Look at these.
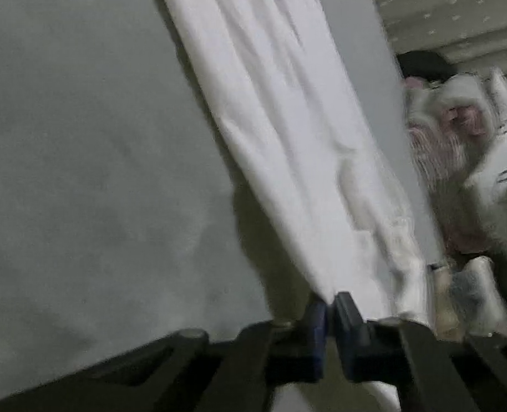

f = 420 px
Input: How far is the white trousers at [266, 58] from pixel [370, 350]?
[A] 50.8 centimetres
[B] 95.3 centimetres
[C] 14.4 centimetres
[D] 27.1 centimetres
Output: C
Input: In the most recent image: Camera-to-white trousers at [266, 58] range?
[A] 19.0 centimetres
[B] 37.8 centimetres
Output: A
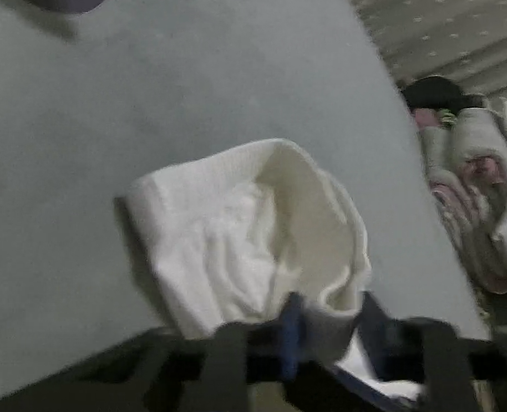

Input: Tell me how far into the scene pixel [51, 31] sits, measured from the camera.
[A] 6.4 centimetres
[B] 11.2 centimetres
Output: B
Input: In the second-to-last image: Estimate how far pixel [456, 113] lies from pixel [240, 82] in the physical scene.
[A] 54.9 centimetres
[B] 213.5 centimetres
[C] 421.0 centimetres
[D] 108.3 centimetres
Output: D
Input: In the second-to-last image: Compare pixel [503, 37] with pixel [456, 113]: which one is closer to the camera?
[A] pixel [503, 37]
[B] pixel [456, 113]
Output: B
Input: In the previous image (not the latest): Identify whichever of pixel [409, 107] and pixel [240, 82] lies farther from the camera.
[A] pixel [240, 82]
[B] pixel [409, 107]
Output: B
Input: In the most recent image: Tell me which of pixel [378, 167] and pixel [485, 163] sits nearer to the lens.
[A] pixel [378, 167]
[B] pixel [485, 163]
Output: A
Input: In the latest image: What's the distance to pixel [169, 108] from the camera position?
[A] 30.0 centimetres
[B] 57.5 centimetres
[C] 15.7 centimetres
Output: C
